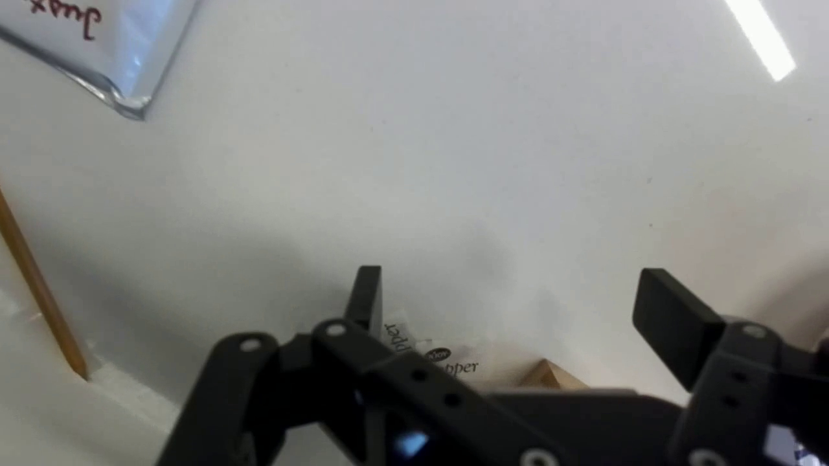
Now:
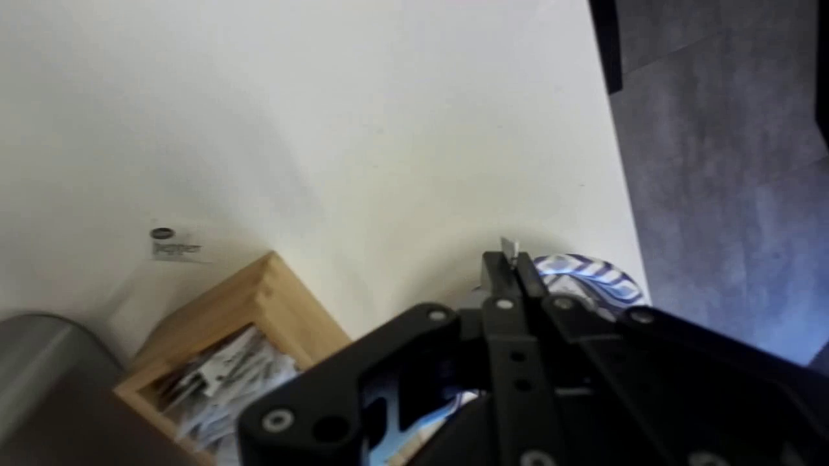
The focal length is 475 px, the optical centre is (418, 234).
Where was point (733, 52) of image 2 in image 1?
out of view
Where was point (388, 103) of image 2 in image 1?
[655, 137]
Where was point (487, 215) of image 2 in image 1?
[811, 232]
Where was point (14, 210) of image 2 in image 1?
hidden
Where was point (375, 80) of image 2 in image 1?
[635, 115]
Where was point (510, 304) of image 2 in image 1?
on the gripper
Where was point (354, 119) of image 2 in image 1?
[615, 172]
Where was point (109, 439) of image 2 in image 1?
out of view
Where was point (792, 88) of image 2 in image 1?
out of view
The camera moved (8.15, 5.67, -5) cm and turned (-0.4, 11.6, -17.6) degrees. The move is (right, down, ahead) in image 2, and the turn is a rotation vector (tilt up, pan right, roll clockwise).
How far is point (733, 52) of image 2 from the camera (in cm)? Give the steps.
Match in image 1: out of view, so can't triangulate
Estimated depth ≈ 123.8 cm
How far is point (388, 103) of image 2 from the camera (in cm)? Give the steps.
Match in image 1: (655, 137)
Lens distortion: small
Without the rotation = (655, 137) rotated by (0.4, -11.6, 17.6) degrees = (563, 198)
Parallax in x = 563 - 388 = 175 px
Pixels from centre = 563 - 418 = 145 px
Depth = (focal length · move right - pixels from centre · move ahead) / parallax = (475 · 8.15 - 145 · (-5)) / 175 = (3871.25 - (-725)) / 175 = 4596.25 / 175 = 26.3 cm
